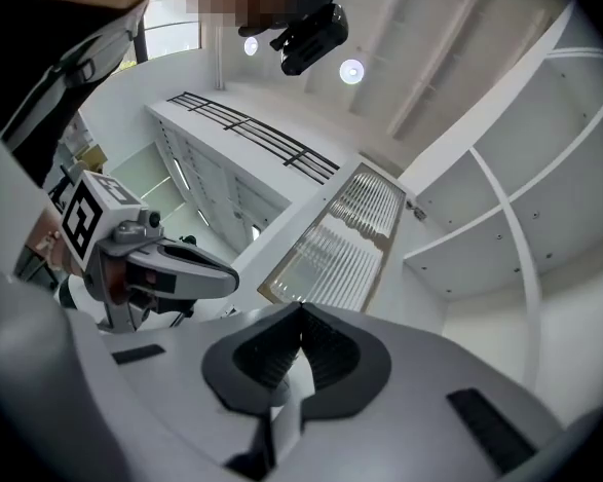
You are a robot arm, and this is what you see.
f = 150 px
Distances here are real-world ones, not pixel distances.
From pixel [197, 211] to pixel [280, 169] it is 5.55 metres.
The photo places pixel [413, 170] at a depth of 1.49 metres.
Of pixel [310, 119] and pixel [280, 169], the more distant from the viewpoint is pixel [310, 119].
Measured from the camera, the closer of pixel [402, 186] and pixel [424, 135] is pixel [402, 186].
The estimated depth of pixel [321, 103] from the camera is 3.12 metres.
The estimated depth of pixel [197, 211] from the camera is 5.80 metres.
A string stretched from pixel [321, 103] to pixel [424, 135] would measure 2.74 metres.
